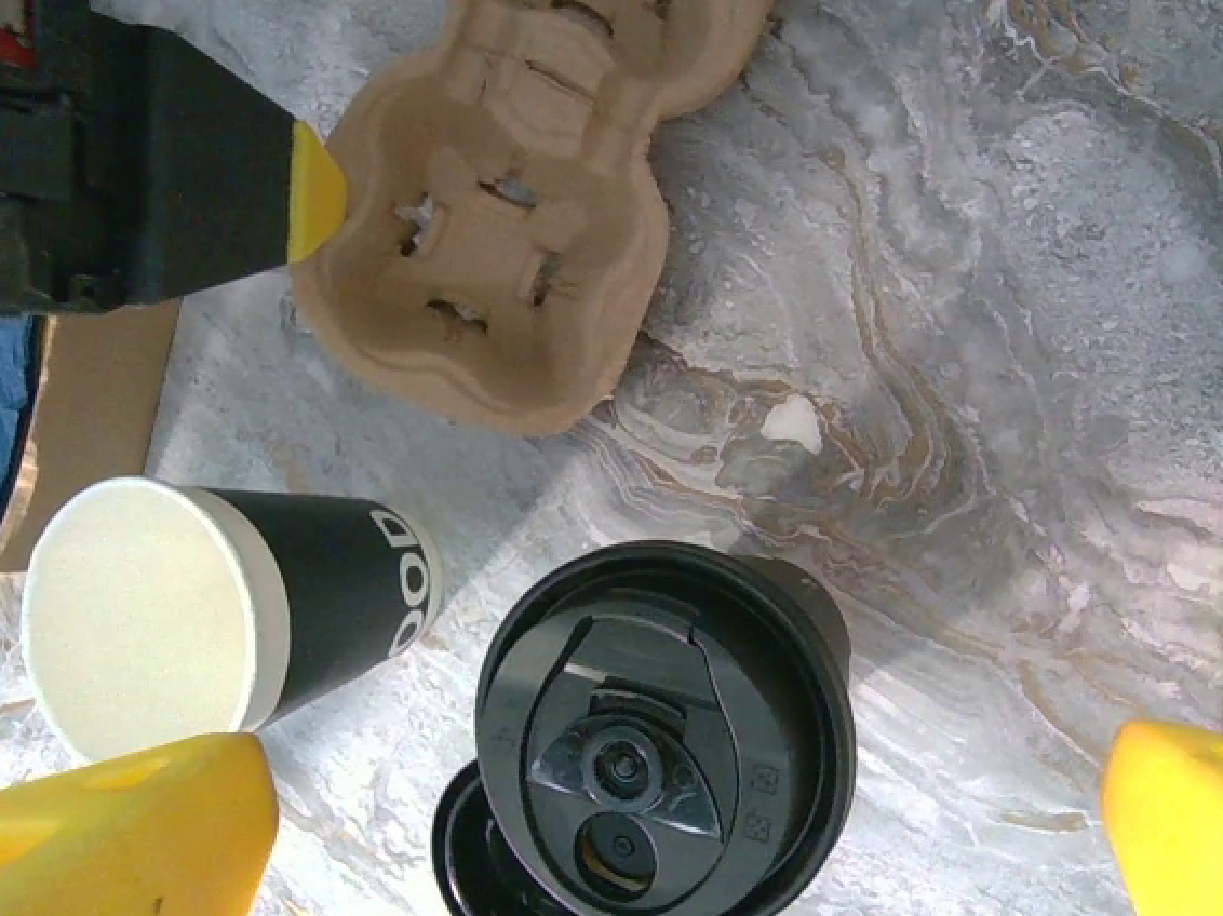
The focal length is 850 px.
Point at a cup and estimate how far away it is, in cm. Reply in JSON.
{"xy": [186, 612], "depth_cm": 23.8}
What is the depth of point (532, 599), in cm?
19.8
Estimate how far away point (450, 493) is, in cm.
33.1
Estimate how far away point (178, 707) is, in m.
0.241
